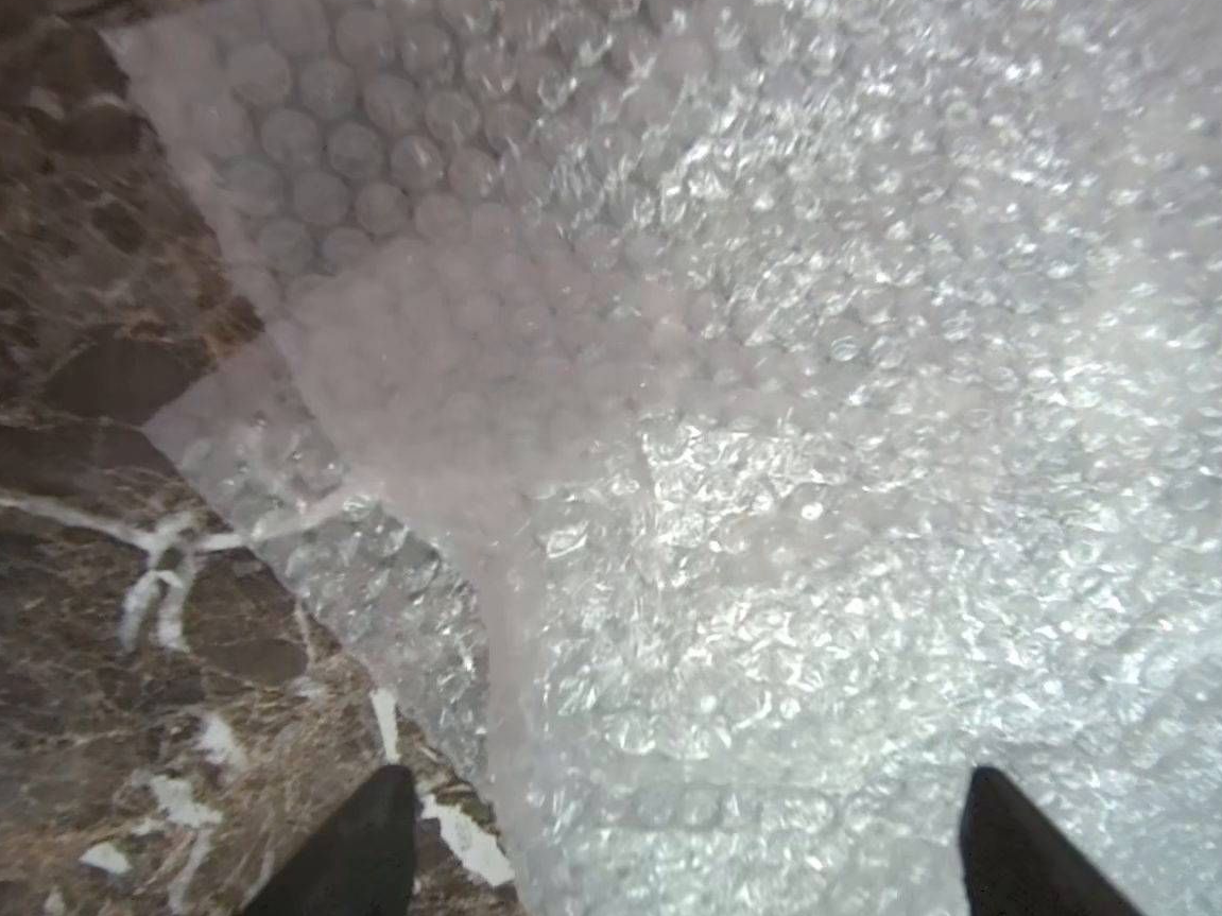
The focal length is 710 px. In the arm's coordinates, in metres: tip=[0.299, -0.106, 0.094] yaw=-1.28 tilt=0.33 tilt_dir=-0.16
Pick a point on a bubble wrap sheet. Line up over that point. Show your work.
Bubble wrap sheet: pixel (967, 247)
Going straight down, the gripper lands at: (638, 560)
Error right in the image ≈ 0.079 m
Error up in the image ≈ 0.069 m
Image right, in the arm's axes = (cos(yaw), sin(yaw)) = (cos(-1.28), sin(-1.28)) = (0.287, -0.958)
Image up, in the arm's axes = (-sin(yaw), cos(yaw)) = (0.958, 0.287)
Move = error right × image right + error up × image up = 0.079 × (0.287, -0.958) + 0.069 × (0.958, 0.287) = (0.089, -0.056) m
New position = tip + move = (0.299, -0.106) + (0.089, -0.056) = (0.388, -0.162) m
Length of the move = √(0.089² + (-0.056)²) = 0.105 m
Lined up before the move (within 0.02 m)? 0.105 ≥ 0.02, so no
